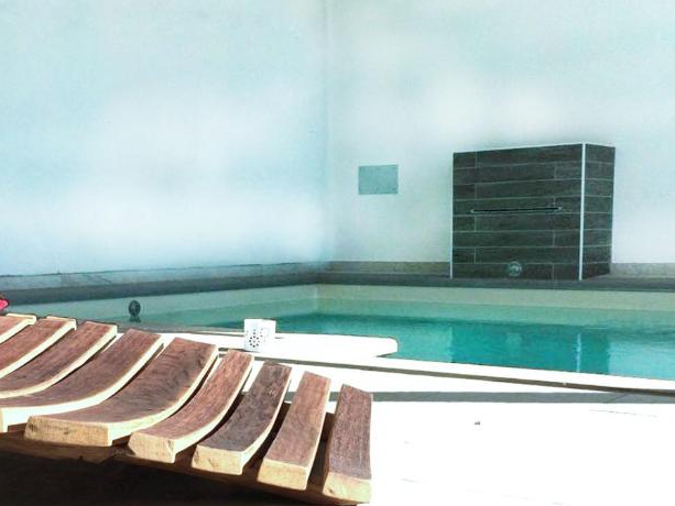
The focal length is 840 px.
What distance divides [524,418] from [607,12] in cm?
759

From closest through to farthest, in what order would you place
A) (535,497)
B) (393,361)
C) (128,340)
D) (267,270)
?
(535,497)
(128,340)
(393,361)
(267,270)

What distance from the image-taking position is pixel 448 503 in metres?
1.86

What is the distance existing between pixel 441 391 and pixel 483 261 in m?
6.03

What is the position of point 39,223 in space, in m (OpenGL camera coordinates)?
(-2.97, 0.29, -8.17)

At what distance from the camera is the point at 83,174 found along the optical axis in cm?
856

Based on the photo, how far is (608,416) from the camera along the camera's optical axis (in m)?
2.69

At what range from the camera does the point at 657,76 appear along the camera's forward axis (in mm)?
8904

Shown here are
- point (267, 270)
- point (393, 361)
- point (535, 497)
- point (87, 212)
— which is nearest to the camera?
point (535, 497)

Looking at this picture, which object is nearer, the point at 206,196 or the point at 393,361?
the point at 393,361

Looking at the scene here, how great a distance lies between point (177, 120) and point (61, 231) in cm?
196

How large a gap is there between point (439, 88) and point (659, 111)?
2.55m

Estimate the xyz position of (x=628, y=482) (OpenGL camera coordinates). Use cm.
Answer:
(69, -54, -202)

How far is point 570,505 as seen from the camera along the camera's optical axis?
1855 mm

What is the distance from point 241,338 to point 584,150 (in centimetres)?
499

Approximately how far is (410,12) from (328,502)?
9433mm

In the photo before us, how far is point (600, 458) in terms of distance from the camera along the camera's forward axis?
2222mm

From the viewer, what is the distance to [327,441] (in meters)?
2.04

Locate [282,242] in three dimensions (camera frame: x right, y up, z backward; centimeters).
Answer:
(-70, 13, -1057)

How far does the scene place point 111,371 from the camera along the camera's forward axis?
210cm

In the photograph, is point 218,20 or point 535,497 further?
point 218,20

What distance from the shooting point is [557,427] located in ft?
8.37
